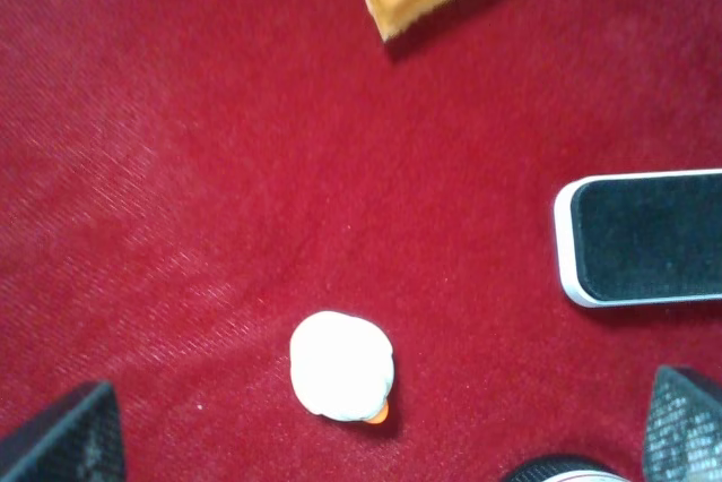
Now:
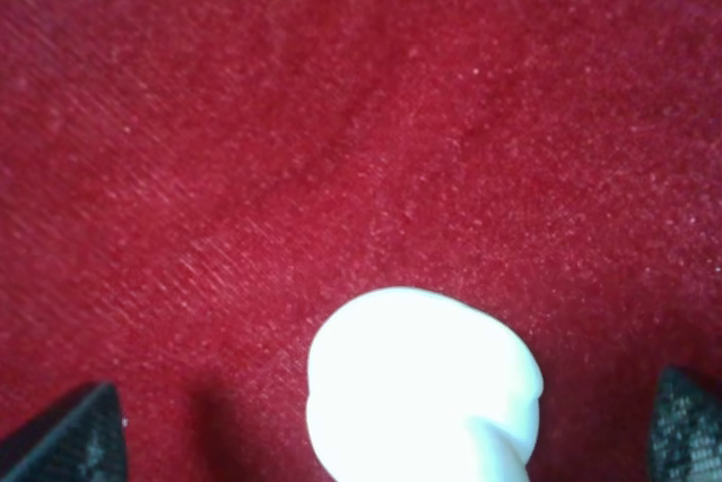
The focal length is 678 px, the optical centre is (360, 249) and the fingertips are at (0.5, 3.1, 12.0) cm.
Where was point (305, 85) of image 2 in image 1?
[281, 239]
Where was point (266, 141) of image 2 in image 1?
[265, 263]
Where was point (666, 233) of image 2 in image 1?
[437, 287]
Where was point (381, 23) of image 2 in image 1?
[310, 213]
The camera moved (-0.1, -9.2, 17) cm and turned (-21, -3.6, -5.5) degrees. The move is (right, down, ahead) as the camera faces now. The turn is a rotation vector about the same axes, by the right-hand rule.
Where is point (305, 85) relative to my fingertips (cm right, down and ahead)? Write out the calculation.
Match in image 1: (281, 239)
Lens distortion: small
Without the rotation = (281, 239) rotated by (21, 3.6, 5.5) degrees = (334, -28)
Parallax in y = -28 - 85 = -113 px
Pixels from centre = -28 - 249 = -277 px
Depth = (focal length · move down - pixels from centre · move ahead) / parallax = (678 · (-9.2) - (-277) · 17) / (-113) = (-6237.6 - (-4709)) / (-113) = -1528.6 / (-113) = 13.5 cm
Right of the camera = (x - centre x) · depth / focal length = (305 - 360) · 13.5 / 678 = -1.1 cm
Down from the camera = (y - centre y) · depth / focal length = (85 - 249) · 13.5 / 678 = -3.3 cm
Offset = (right, down, depth) - fingertips = (-1.1, -3.3, 13.5) - (0.5, 3.1, 12.0) = (-1.6, -6.4, 1.5) cm
Between the fingers? no
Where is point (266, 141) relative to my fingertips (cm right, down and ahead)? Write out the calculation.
Match in image 1: (265, 263)
Lens distortion: small
Without the rotation = (265, 263) rotated by (21, 3.6, 5.5) degrees = (315, -2)
Parallax in y = -2 - 141 = -143 px
Pixels from centre = -2 - 249 = -251 px
Depth = (focal length · move down - pixels from centre · move ahead) / parallax = (678 · (-9.2) - (-251) · 17) / (-143) = (-6237.6 - (-4267)) / (-143) = -1970.6 / (-143) = 13.8 cm
Right of the camera = (x - centre x) · depth / focal length = (266 - 360) · 13.8 / 678 = -1.9 cm
Down from the camera = (y - centre y) · depth / focal length = (141 - 249) · 13.8 / 678 = -2.2 cm
Offset = (right, down, depth) - fingertips = (-1.9, -2.2, 13.8) - (0.5, 3.1, 12.0) = (-2.4, -5.3, 1.8) cm
Between the fingers? no
